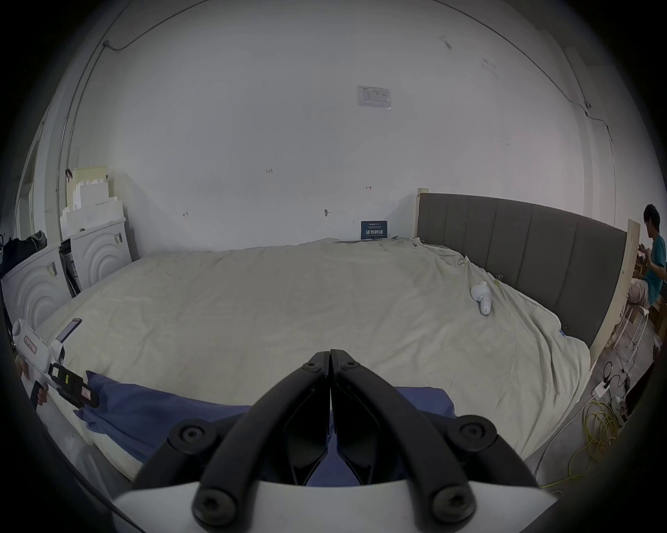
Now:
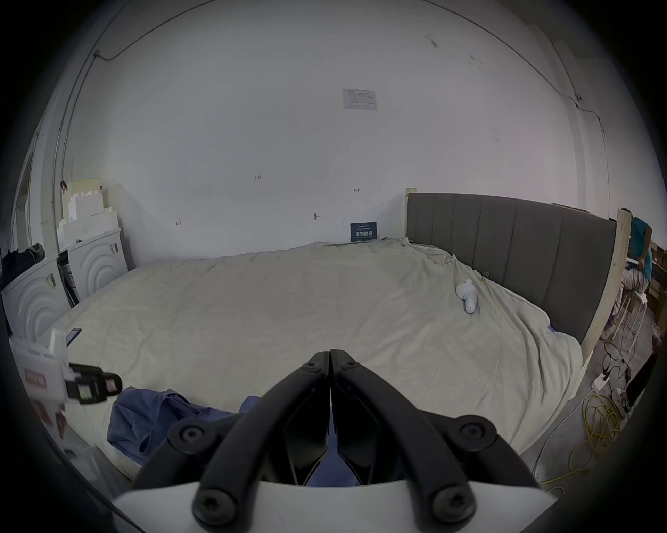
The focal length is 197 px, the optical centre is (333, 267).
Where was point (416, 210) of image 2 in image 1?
[428, 210]
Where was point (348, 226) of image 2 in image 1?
[359, 223]
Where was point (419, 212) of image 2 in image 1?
[431, 212]
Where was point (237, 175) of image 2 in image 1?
[248, 168]
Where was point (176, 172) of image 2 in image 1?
[185, 163]
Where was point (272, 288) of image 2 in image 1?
[283, 284]
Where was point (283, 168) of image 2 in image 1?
[295, 162]
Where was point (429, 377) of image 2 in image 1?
[450, 378]
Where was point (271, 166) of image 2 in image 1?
[283, 160]
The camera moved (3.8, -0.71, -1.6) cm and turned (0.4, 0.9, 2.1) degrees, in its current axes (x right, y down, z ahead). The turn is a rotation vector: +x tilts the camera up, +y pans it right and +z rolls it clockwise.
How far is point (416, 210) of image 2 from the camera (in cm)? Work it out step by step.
Same point in image 1: (428, 210)
Lens distortion: too large to triangulate
Depth ≈ 102.7 cm
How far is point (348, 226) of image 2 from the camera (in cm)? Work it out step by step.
Same point in image 1: (359, 223)
Lens distortion: small
With the camera's turn undone = (359, 223) rotated by (-0.4, -0.9, -2.1) degrees = (354, 224)
Shift in x = 354 − 348 = 6 px, too small to triangulate
Depth ≈ 125.8 cm
